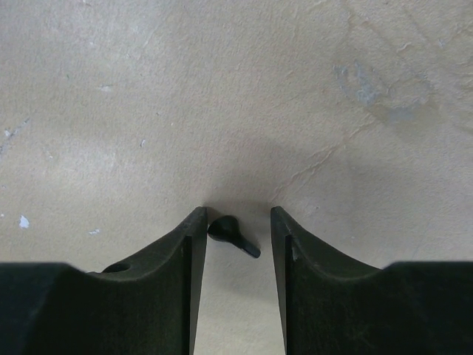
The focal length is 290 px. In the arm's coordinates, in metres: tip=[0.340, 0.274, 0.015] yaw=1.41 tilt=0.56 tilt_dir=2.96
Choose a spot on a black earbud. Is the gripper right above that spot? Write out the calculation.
Black earbud: pixel (230, 233)
Spot straight below the gripper: (239, 209)
Offset right in the image ≈ -0.004 m
Offset up in the image ≈ -0.013 m
Image right, in the arm's axes = (cos(yaw), sin(yaw)) = (cos(1.41), sin(1.41)) = (0.160, 0.987)
Image up, in the arm's axes = (-sin(yaw), cos(yaw)) = (-0.987, 0.160)
Move = offset right · image right + offset up · image up = -0.004 · (0.160, 0.987) + (-0.013) · (-0.987, 0.160) = (0.012, -0.006) m
New position = tip + move = (0.340, 0.274) + (0.012, -0.006) = (0.352, 0.268) m
Length of the move = √(0.012² + (-0.006)²) = 0.013 m
Lined up (within 0.02 m)? 0.013 < 0.02, so yes
